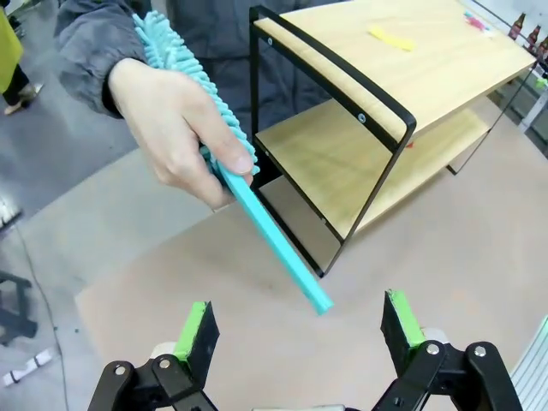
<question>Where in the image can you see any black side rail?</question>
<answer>(x=318, y=77)</answer>
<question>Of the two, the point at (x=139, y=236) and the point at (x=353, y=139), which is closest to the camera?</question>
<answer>The point at (x=353, y=139).</answer>
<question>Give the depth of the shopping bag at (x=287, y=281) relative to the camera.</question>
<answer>Not visible.</answer>
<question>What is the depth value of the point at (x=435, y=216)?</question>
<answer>574 mm.</answer>
